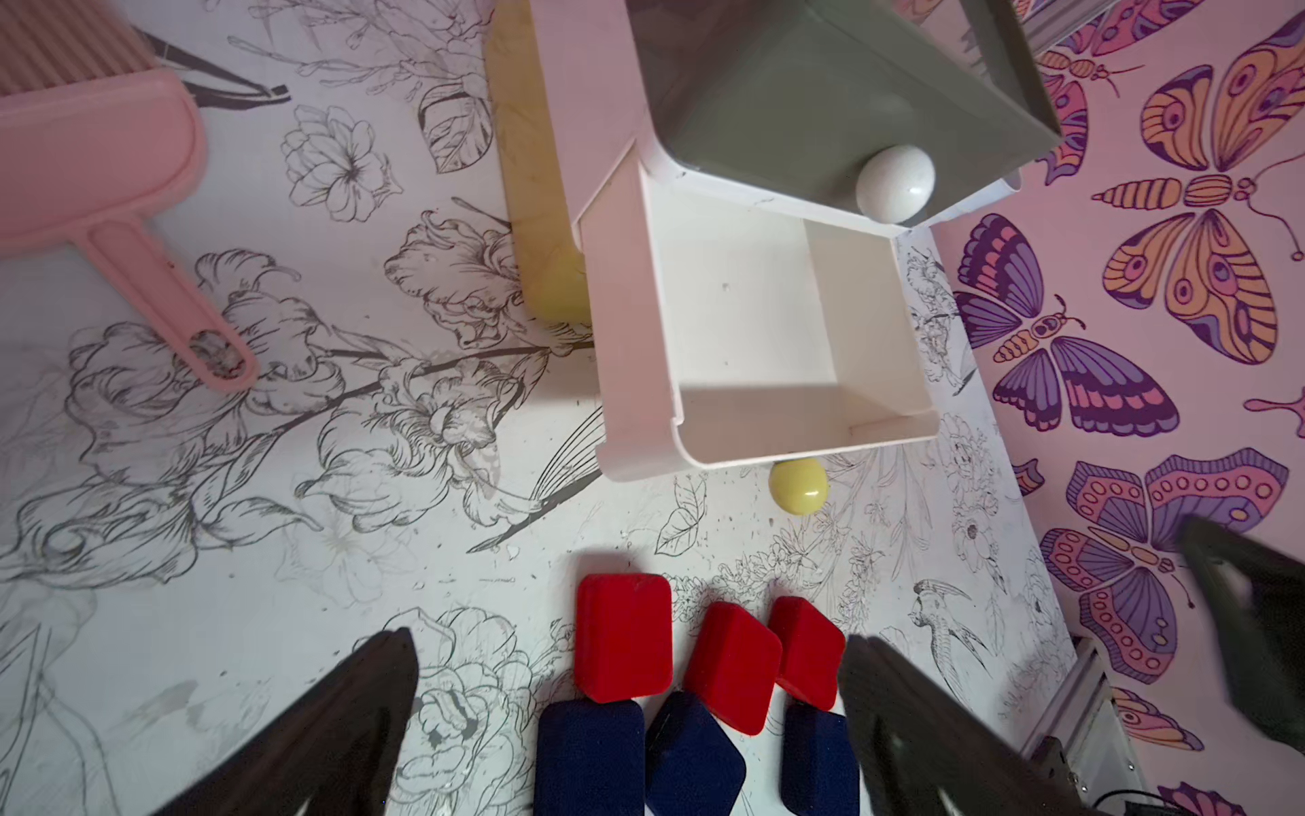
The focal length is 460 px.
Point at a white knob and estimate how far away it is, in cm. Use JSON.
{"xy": [894, 185], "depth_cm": 18.7}
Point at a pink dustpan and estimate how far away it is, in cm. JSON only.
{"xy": [91, 141], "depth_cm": 19.2}
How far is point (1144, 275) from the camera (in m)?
0.528
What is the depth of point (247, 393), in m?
0.205
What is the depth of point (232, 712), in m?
0.179
